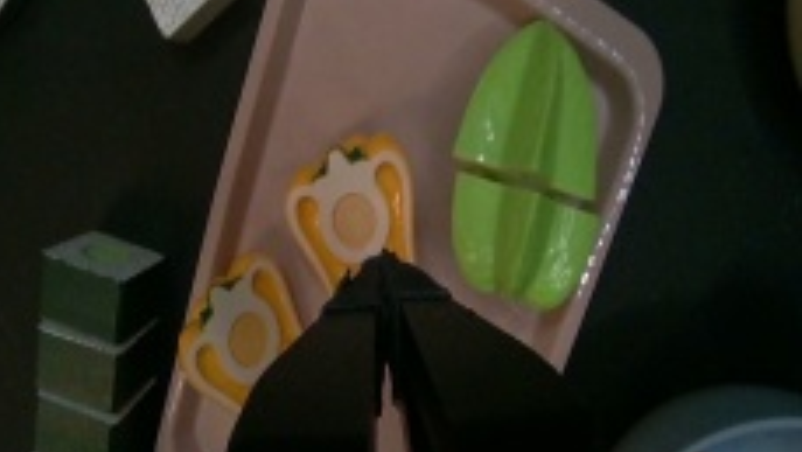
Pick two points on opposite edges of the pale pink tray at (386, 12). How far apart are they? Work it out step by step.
Actual size ≈ 15.2 cm
Edges: (248, 84), (627, 186)
Size in pixels = sqrt((627 - 248)^2 + (186 - 84)^2) = 392 px
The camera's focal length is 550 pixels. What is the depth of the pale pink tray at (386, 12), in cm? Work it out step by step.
Distance from the camera = focal length * actual size / size in pixels = 550 * 15.2 / 392 = 21.3 cm
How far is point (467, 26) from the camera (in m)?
0.220
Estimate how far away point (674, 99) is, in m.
0.212
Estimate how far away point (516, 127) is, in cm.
19.0
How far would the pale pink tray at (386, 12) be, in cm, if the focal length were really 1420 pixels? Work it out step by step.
Distance from the camera = focal length * actual size / size in pixels = 1420 * 15.2 / 392 = 55.1 cm
